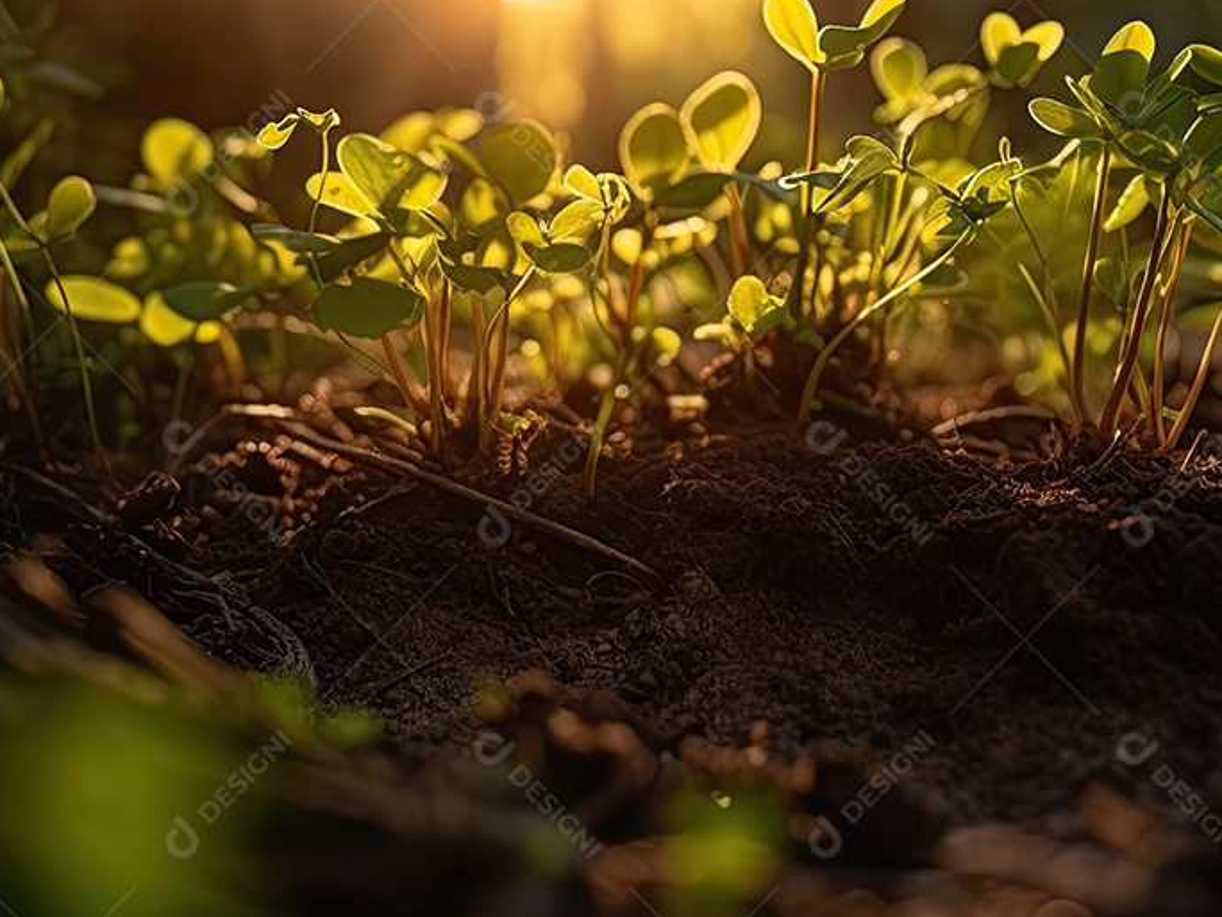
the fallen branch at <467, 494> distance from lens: 0.251 m
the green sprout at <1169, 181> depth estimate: 0.235 m
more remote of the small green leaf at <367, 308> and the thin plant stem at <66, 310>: the thin plant stem
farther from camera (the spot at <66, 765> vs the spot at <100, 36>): the spot at <100, 36>
